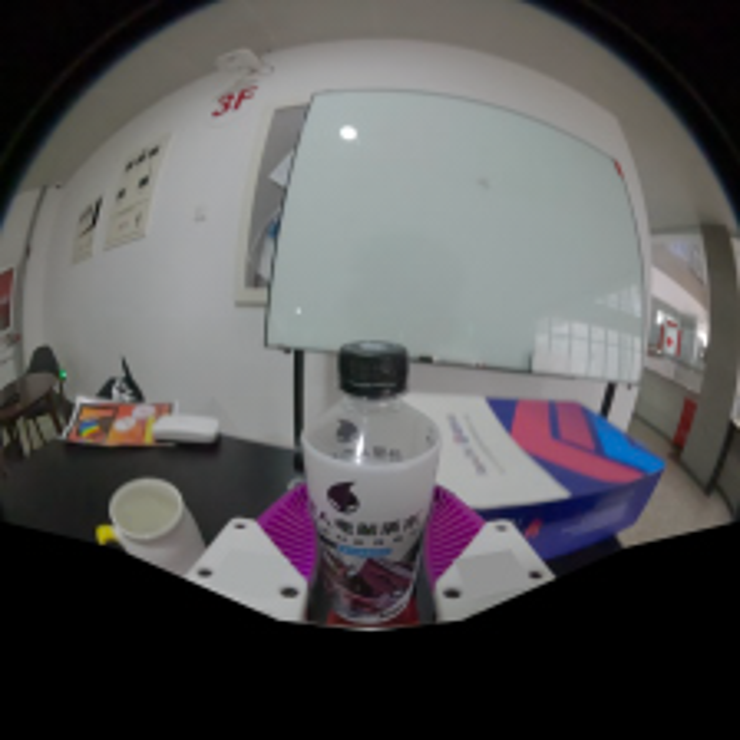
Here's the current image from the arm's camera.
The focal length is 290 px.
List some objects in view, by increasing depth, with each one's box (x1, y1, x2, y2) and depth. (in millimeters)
- white plastic object: [433, 519, 555, 621]; 72 mm
- white plastic object: [185, 519, 307, 621]; 72 mm
- blue cardboard box: [406, 393, 664, 558]; 256 mm
- white plastic object: [152, 416, 218, 443]; 403 mm
- whiteboard: [268, 92, 644, 383]; 656 mm

